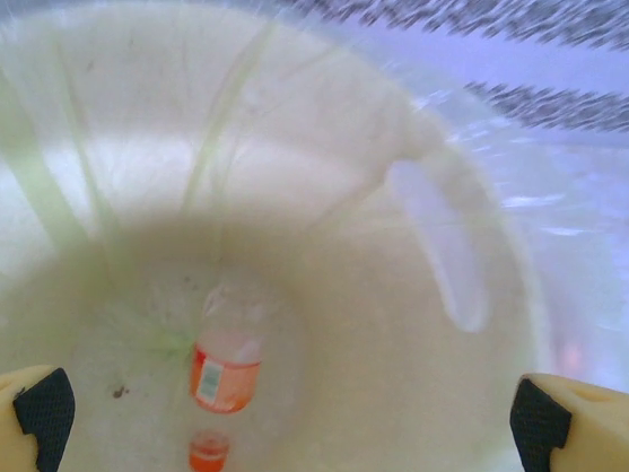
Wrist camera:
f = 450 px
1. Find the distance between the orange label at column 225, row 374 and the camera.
around 15.3 in
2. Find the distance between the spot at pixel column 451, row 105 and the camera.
around 7.6 in
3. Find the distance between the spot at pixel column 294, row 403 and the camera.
around 15.8 in
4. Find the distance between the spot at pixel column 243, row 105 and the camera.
around 9.1 in
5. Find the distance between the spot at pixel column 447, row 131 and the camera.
around 7.4 in
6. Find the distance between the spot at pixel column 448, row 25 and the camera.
around 15.6 in
